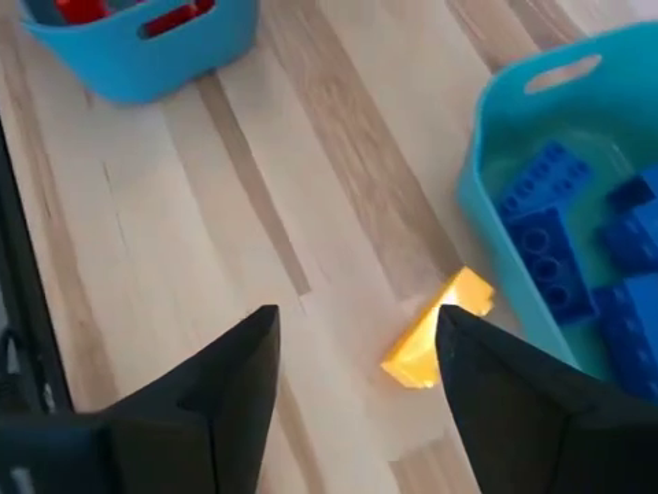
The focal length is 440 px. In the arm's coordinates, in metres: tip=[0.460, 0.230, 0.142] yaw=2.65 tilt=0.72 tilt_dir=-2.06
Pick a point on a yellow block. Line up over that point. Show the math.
Yellow block: at (410, 364)
Where the gripper would land: (339, 375)
Error right in the picture ≈ 0.034 m
Error up in the picture ≈ 0.004 m
Picture right, in the arm's axes = (cos(yaw), sin(yaw)) = (cos(2.65), sin(2.65)) = (-0.882, 0.472)
Picture up, in the arm's axes = (-sin(yaw), cos(yaw)) = (-0.472, -0.882)
Move = error right · picture right + error up · picture up = 0.034 · (-0.882, 0.472) + 0.004 · (-0.472, -0.882) = (-0.032, 0.013) m
Target = tip + move = (0.460, 0.230) + (-0.032, 0.013) = (0.428, 0.243) m
Distance to move = √((-0.032)² + 0.013²) = 0.035 m
Already lined up (within 0.02 m)? 0.035 ≥ 0.02, so no
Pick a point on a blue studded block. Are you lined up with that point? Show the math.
Blue studded block: at (657, 369)
Where the gripper would land: (339, 375)
Error right in the picture ≈ 0.153 m
Error up in the picture ≈ -0.001 m
Picture right, in the arm's axes = (cos(yaw), sin(yaw)) = (cos(2.65), sin(2.65)) = (-0.882, 0.472)
Picture up, in the arm's axes = (-sin(yaw), cos(yaw)) = (-0.472, -0.882)
Move = error right · picture right + error up · picture up = 0.153 · (-0.882, 0.472) + (-0.001) · (-0.472, -0.882) = (-0.134, 0.073) m
Target = tip + move = (0.460, 0.230) + (-0.134, 0.073) = (0.326, 0.303) m
Distance to move = √((-0.134)² + 0.073²) = 0.153 m
Lined up (within 0.02 m)? 0.153 ≥ 0.02, so no
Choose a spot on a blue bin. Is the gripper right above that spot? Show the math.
Blue bin: at (133, 67)
Where the gripper would land: (339, 375)
Error right in the picture ≈ -0.120 m
Error up in the picture ≈ 0.169 m
Picture right, in the arm's axes = (cos(yaw), sin(yaw)) = (cos(2.65), sin(2.65)) = (-0.882, 0.472)
Picture up, in the arm's axes = (-sin(yaw), cos(yaw)) = (-0.472, -0.882)
Move = error right · picture right + error up · picture up = -0.120 · (-0.882, 0.472) + 0.169 · (-0.472, -0.882) = (0.026, -0.206) m
Target = tip + move = (0.460, 0.230) + (0.026, -0.206) = (0.486, 0.024) m
Distance to move = √(0.026² + (-0.206)²) = 0.208 m
Lined up (within 0.02 m)? 0.208 ≥ 0.02, so no
